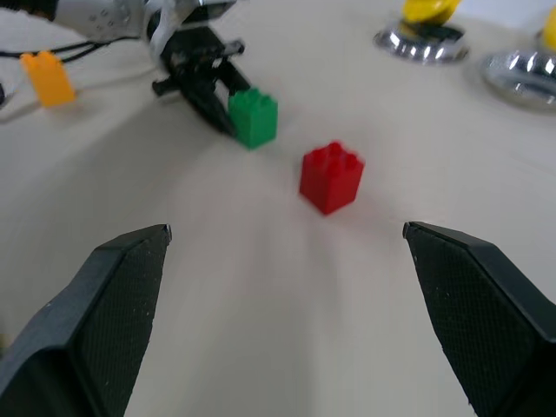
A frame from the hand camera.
The real width of the red cube is roughly 4.9 cm.
The red cube is at a depth of 23.1 cm.
